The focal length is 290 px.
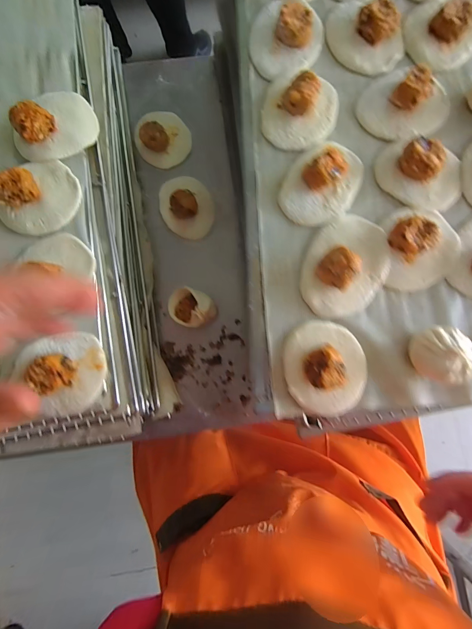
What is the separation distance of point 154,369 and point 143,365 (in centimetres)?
1.8

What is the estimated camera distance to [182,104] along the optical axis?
1.533ft

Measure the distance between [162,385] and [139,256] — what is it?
187mm

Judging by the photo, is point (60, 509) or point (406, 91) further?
point (60, 509)

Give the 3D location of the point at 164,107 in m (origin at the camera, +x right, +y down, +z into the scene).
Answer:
(-0.119, -0.346, 0.467)

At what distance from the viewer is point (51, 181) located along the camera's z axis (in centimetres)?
34.3

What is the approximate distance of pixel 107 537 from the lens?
1397mm

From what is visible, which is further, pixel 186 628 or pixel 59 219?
pixel 59 219

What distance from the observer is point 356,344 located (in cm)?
31.1

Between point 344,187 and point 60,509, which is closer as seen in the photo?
point 344,187

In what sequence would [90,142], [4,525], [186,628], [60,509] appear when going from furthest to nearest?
1. [60,509]
2. [4,525]
3. [90,142]
4. [186,628]

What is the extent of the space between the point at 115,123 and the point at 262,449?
544mm

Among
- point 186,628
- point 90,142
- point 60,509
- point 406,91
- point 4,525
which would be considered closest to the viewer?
point 186,628

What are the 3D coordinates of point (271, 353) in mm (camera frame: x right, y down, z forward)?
(38, 40, 312)

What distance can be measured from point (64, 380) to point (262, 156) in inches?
13.04

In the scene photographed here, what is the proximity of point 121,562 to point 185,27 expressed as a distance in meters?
2.238

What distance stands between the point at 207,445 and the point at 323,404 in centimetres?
26.8

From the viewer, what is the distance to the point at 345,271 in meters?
0.287

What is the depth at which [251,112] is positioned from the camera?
0.328 metres

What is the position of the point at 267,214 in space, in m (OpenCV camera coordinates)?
(0.036, -0.114, 0.323)

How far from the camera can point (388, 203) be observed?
12.93 inches

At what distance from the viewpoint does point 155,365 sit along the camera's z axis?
413 mm

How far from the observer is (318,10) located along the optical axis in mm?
350
